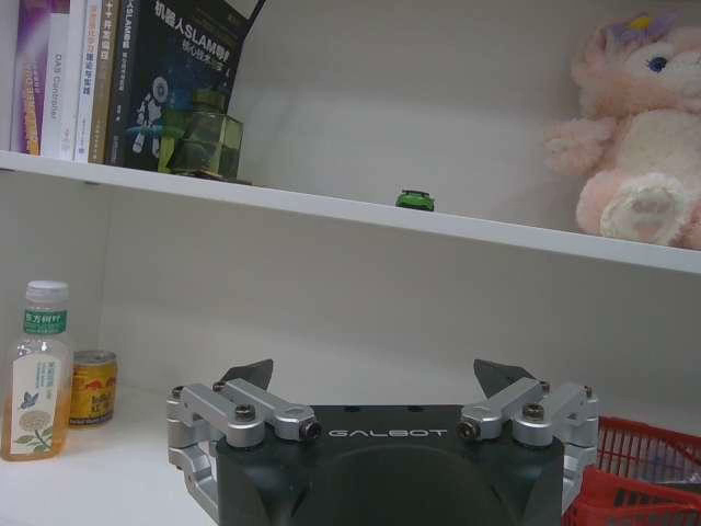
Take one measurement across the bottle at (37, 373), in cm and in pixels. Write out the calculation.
Physical size ~ 20.4 cm
Opposite edges: (32, 459), (43, 282)
Size in the image = sqrt((43 - 32)**2 + (459 - 282)**2) = 177 px
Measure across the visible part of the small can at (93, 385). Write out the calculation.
Physical size ~ 9.9 cm
Opposite edges: (90, 426), (97, 350)
Size in the image = sqrt((97 - 90)**2 + (426 - 350)**2) = 76 px
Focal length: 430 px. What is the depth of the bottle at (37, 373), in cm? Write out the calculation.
Depth = focal length * physical size / size in the image = 430 * 20.4 / 177 = 49.6 cm
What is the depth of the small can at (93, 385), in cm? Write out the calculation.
Depth = focal length * physical size / size in the image = 430 * 9.9 / 76 = 56.0 cm
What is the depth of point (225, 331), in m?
0.681
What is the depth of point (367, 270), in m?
0.636
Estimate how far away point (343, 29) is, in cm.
61.5
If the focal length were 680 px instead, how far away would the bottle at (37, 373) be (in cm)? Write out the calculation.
Depth = focal length * physical size / size in the image = 680 * 20.4 / 177 = 78.4 cm
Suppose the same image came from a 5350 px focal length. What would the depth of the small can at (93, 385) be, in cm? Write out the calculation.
Depth = focal length * physical size / size in the image = 5350 * 9.9 / 76 = 696.9 cm
